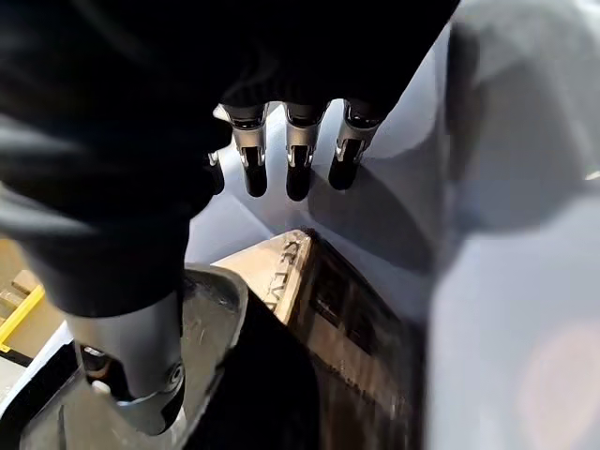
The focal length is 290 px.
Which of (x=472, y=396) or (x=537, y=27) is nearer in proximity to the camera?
(x=472, y=396)

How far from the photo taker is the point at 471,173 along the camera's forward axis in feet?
0.47

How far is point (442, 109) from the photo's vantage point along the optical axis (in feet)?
0.55

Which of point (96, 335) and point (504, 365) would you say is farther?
point (504, 365)

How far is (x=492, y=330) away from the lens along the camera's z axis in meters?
0.12

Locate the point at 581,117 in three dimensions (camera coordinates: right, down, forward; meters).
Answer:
(0.124, -0.051, 0.122)

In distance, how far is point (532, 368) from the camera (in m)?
0.10

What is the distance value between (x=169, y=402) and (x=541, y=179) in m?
0.16

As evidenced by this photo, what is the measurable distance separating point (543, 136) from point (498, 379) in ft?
0.34

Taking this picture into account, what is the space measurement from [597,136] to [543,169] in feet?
0.07

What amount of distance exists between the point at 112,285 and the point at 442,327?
0.14 meters

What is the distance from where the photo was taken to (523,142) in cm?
13.4

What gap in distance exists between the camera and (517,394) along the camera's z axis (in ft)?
0.32

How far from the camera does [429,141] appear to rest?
162 millimetres

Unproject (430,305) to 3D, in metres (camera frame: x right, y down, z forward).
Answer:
(0.073, 0.033, 0.149)

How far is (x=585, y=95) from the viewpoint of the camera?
4.93 inches

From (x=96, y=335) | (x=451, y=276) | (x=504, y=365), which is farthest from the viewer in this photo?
(x=451, y=276)

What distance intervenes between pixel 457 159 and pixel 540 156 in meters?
0.03

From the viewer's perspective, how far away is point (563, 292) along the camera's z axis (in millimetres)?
101

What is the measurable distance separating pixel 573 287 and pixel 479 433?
5.9 centimetres

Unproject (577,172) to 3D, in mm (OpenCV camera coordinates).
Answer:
(114, -26, 116)

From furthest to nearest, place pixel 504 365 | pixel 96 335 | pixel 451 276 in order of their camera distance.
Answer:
pixel 451 276
pixel 504 365
pixel 96 335

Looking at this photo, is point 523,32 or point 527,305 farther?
point 523,32
